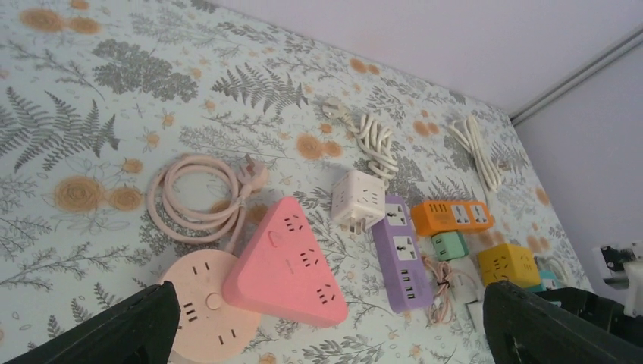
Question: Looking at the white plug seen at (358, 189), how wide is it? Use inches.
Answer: 2.7

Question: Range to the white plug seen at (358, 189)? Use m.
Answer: 0.423

